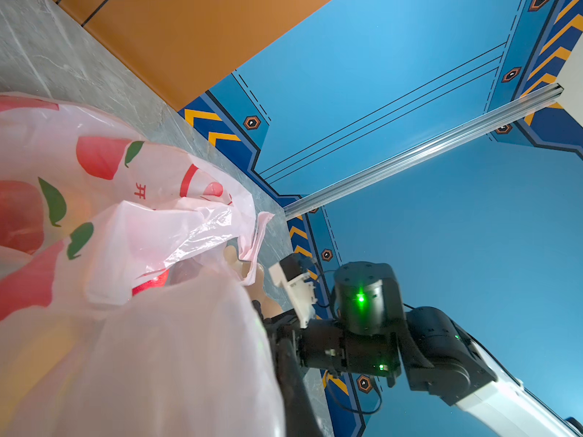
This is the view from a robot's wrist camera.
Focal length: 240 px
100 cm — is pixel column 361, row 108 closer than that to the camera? yes
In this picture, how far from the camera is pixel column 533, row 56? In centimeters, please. about 68.2 cm
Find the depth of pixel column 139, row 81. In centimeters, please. about 44.9 cm
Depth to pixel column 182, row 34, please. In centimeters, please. about 43.7 cm
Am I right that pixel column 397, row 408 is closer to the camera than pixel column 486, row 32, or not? no
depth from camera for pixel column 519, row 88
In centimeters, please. about 77.3 cm
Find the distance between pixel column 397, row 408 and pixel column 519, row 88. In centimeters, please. about 95.6 cm
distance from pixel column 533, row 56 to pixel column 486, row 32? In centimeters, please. about 20.7 cm
